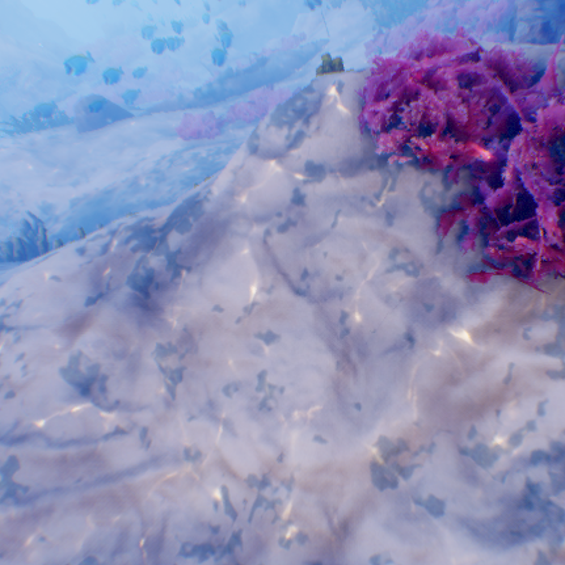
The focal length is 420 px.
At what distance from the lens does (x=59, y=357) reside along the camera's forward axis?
4.67 m

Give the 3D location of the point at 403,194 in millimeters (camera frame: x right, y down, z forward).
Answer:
(1210, -855, 4084)

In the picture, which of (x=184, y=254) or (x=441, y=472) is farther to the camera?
(x=184, y=254)

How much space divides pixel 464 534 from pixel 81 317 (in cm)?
435

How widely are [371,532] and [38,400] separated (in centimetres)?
352

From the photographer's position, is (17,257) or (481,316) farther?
(17,257)

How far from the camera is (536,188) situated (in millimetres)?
3330

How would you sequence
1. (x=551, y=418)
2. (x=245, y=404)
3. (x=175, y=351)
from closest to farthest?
1. (x=551, y=418)
2. (x=245, y=404)
3. (x=175, y=351)

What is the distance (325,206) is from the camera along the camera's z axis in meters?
4.23

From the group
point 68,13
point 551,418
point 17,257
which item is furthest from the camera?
point 68,13

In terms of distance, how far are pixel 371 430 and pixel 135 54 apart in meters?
32.1

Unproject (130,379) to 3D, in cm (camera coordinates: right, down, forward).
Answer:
(-153, 102, 451)

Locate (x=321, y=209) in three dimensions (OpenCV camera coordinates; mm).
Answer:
(420, -719, 4237)

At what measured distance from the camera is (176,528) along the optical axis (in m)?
3.94

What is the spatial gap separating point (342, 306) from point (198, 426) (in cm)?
184

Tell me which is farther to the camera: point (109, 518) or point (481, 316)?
point (109, 518)

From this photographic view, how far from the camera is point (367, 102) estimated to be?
3837 mm

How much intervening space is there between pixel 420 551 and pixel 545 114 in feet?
12.0

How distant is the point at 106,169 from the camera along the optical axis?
1400 cm

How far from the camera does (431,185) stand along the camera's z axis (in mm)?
3991

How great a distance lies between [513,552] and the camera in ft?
9.56

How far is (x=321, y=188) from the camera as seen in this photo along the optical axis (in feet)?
14.0

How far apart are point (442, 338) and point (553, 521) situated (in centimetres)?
168
